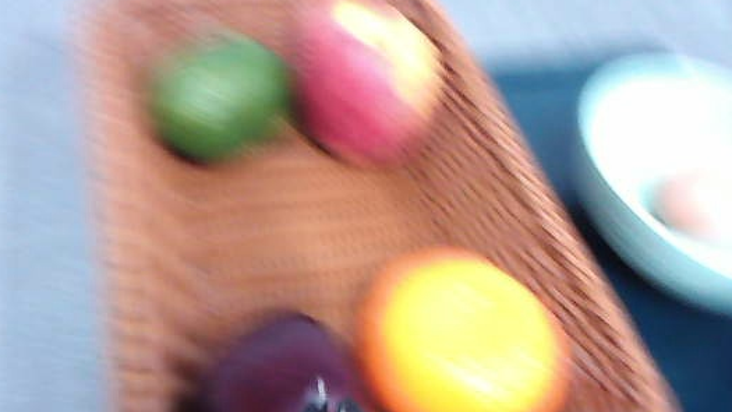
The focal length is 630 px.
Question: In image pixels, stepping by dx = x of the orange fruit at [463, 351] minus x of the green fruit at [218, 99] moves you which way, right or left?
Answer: right

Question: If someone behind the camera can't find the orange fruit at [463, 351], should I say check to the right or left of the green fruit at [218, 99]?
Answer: right

